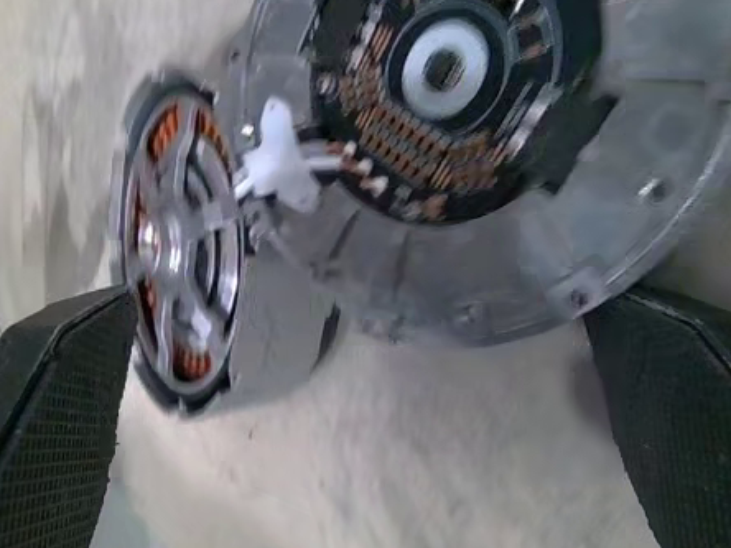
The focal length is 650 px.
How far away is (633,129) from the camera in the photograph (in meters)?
0.083

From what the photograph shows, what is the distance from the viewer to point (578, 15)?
0.086 meters

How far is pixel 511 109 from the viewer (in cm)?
9.6

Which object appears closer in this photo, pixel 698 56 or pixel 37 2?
pixel 698 56

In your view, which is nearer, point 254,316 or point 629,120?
point 629,120

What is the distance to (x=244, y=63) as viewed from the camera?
118 millimetres

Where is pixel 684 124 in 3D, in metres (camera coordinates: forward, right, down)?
(0.079, 0.038, -0.018)

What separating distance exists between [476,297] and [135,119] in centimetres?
13.7

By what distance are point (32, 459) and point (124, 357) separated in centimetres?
3.2

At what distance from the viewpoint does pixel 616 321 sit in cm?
9.0

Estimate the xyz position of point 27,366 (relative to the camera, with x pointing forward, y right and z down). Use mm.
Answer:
(67, -36, 10)

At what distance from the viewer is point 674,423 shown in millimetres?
79

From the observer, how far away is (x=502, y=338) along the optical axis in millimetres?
95

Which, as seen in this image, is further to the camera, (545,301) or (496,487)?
(496,487)

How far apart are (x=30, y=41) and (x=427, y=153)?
1.368 feet

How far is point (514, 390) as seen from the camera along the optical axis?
0.127 m

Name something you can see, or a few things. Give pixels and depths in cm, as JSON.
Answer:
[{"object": "lid", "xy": [509, 92], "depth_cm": 9.6}]

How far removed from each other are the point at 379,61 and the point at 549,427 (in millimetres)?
72
